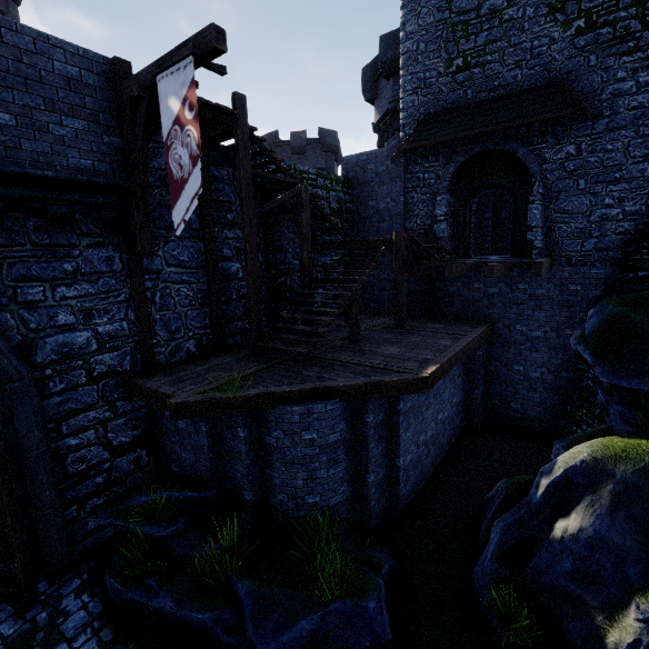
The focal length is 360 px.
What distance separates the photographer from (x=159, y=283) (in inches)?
358

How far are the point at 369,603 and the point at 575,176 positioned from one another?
12.9 meters

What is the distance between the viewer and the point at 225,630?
19.6 feet

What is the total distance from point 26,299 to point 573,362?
15.4 m

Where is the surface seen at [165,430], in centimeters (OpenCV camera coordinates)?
(-404, 267, 904)

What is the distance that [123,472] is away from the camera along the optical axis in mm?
8859

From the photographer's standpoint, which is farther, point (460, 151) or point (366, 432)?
point (460, 151)

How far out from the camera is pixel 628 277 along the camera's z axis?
1071cm

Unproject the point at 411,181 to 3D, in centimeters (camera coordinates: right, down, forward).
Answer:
(354, -582, 1434)

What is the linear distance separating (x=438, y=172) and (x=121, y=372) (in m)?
12.7

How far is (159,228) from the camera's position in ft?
29.4

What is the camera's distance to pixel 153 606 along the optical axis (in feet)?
21.3

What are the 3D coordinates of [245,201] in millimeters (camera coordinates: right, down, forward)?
(-1979, -3076, 8786)

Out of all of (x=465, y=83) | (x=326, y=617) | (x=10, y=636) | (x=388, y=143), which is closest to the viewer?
(x=326, y=617)

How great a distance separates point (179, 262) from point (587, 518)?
10.3 meters

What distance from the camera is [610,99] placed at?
34.3ft

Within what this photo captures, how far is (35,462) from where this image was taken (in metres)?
7.19

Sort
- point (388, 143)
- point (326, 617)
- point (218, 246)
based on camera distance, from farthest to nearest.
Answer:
point (388, 143) > point (218, 246) > point (326, 617)

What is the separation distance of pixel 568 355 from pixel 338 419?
9251 millimetres

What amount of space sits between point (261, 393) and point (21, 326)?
16.0 ft

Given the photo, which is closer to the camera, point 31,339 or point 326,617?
point 326,617

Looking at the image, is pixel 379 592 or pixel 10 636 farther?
pixel 10 636

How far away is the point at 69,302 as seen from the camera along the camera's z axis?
24.8 feet
